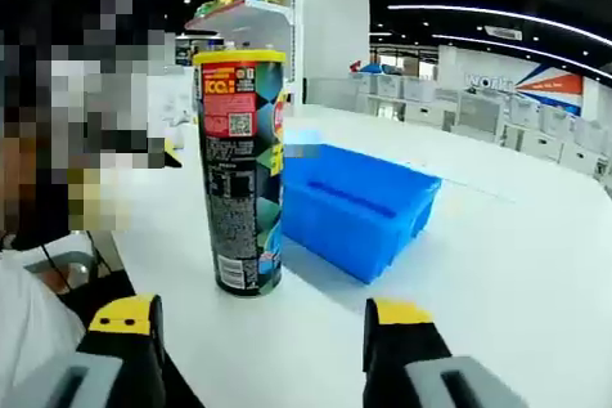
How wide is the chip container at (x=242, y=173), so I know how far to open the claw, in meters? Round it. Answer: 0.06 meters or so.
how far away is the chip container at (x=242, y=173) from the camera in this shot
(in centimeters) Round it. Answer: Depth: 19 centimeters.
